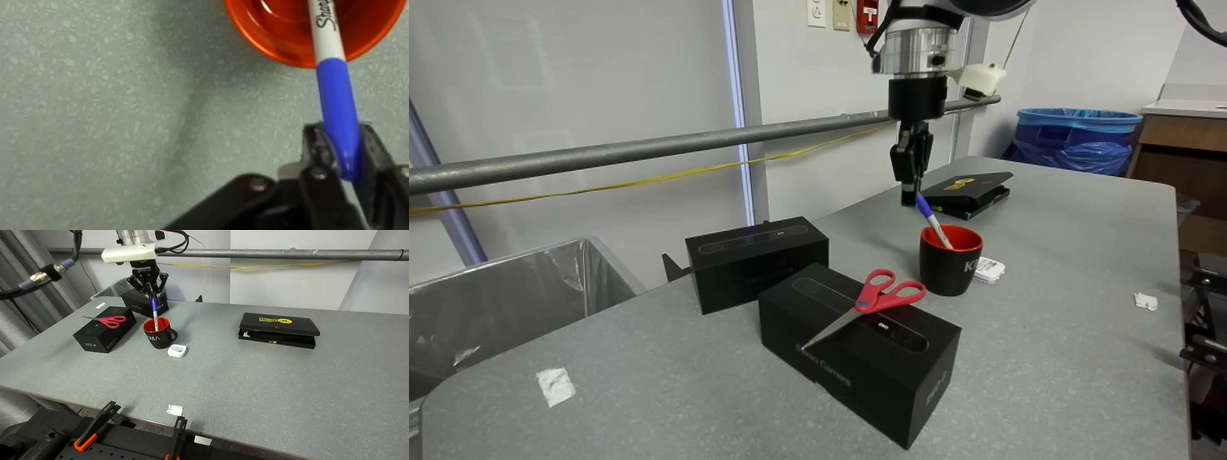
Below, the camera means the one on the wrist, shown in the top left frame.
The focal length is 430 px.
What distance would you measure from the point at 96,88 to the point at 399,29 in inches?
8.45

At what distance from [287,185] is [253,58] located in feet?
0.58

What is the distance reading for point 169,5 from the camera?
0.29 m

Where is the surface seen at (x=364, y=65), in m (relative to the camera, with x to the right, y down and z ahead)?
(0.110, -0.034, 0.286)

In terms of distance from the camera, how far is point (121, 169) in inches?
13.27

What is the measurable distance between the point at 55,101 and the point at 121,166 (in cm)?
6.6

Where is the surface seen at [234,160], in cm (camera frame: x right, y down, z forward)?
(2.2, 3.4, 32.3)

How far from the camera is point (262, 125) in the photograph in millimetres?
312

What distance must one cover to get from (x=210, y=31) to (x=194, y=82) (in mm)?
39

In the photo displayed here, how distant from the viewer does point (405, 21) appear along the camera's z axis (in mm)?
273

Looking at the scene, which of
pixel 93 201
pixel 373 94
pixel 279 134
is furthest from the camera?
pixel 93 201

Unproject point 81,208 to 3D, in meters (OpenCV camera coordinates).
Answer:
(-0.094, 0.073, 0.352)

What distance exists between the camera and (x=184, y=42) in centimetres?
30.0

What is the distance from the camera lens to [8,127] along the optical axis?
1.106ft

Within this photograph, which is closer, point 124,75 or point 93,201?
point 124,75

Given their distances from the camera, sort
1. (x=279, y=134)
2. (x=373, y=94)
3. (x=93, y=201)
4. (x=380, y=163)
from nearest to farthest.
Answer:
(x=380, y=163) < (x=373, y=94) < (x=279, y=134) < (x=93, y=201)

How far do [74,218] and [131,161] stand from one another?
0.225ft

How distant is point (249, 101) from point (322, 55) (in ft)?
0.44

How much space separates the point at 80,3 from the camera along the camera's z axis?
0.30 m

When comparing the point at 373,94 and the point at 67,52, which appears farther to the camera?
the point at 67,52

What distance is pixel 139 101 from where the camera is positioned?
31.8 centimetres

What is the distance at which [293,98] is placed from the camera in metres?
0.30

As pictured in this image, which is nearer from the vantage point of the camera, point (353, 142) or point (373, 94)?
point (353, 142)
